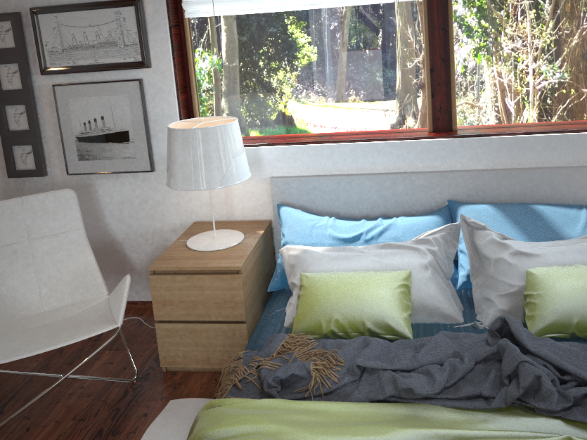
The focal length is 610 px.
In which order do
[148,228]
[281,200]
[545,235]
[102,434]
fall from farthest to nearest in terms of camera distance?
[148,228] > [281,200] > [545,235] > [102,434]

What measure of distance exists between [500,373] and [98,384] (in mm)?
1814

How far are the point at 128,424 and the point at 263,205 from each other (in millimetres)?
1210

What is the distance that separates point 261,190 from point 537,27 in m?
1.62

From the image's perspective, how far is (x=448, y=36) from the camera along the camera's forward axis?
2952 mm

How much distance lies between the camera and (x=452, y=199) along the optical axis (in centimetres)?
305

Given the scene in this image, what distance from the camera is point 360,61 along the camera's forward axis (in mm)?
3077

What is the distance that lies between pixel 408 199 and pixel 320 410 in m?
1.40

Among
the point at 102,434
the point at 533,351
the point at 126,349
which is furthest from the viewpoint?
the point at 126,349

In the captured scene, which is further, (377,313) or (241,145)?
(241,145)

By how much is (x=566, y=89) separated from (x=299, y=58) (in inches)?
53.1

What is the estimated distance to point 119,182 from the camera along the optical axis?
339cm

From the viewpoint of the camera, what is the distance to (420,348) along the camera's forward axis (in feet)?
7.18

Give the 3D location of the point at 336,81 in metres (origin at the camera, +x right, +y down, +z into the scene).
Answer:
(0.22, -0.72, 3.13)

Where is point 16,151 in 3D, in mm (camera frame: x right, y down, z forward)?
(-1533, -381, 3412)

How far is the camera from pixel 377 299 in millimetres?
2443

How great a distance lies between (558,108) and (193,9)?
1935 mm

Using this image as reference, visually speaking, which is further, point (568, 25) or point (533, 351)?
point (568, 25)

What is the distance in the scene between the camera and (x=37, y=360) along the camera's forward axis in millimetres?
3176

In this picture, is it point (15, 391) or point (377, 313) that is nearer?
point (377, 313)

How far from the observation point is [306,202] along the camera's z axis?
10.5 ft

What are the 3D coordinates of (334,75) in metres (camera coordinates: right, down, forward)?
(0.22, -0.75, 3.13)

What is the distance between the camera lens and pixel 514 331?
6.60ft
